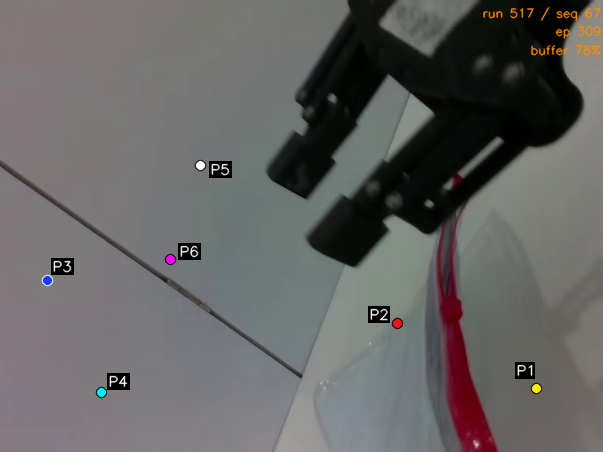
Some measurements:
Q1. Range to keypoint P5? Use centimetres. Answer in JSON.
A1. {"answer_cm": 46}

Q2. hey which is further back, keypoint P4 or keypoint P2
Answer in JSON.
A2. {"answer": "keypoint P2"}

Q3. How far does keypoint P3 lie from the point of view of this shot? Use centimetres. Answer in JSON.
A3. {"answer_cm": 37}

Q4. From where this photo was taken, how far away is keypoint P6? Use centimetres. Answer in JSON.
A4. {"answer_cm": 43}

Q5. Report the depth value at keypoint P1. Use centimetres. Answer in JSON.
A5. {"answer_cm": 37}

